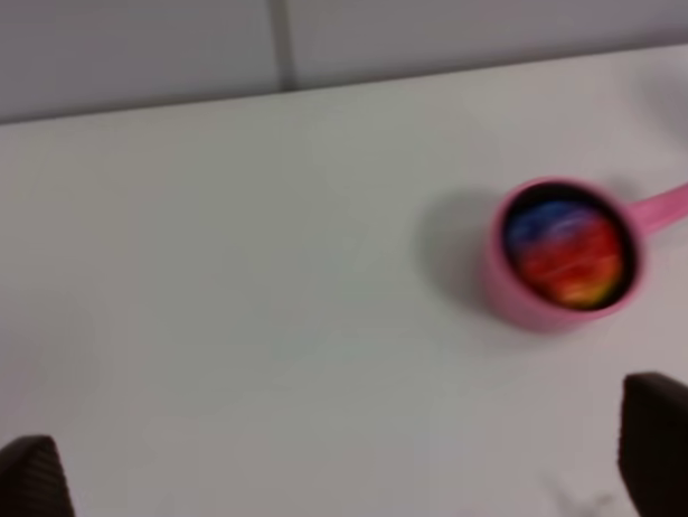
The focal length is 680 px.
Input: depth from camera for pixel x=79, y=34
A rough figure will do.
Output: 428 millimetres from the camera.
Input: Work out how far pixel x=125, y=208 is from the camera's viewpoint. A rough figure will do.
Output: Its depth is about 446 millimetres.
Input: Pixel x=65, y=331 — depth? A rough figure will do.
Output: Close to 417 millimetres.
